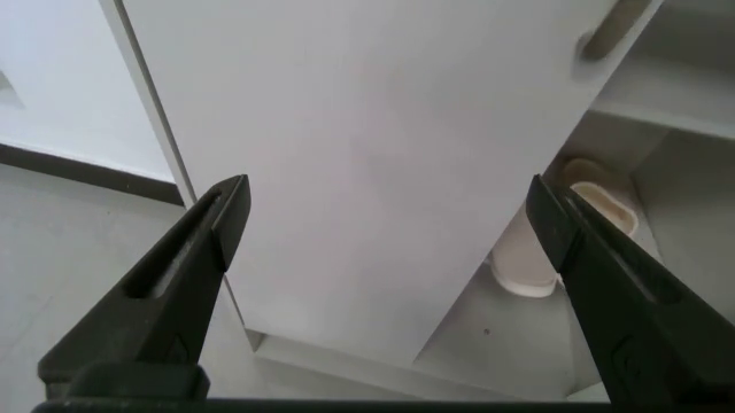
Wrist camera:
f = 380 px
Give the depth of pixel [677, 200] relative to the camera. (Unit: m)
~0.423 meters
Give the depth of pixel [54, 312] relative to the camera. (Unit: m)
~0.682 meters
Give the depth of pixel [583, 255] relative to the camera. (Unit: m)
~0.095 meters
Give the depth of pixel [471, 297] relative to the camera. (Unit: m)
~0.577 meters
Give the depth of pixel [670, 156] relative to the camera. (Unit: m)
~0.446 meters
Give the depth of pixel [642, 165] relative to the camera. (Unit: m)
~0.487 meters
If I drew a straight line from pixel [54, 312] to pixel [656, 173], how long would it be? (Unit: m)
~0.988 meters
